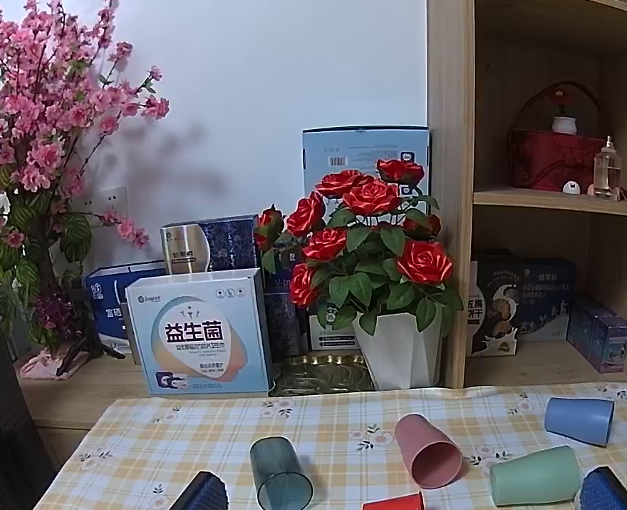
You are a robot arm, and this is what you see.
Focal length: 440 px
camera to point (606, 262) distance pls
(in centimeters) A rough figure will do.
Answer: 87 centimeters.
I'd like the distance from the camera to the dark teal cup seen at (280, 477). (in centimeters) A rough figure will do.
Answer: 47 centimeters.
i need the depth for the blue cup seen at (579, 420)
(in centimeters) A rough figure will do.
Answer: 54 centimeters.
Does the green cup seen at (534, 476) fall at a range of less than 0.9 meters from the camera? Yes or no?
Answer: Yes.
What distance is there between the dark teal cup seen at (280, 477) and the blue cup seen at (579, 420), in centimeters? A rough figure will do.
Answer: 45 centimeters.
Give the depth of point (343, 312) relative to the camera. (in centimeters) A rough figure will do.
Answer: 71 centimeters.
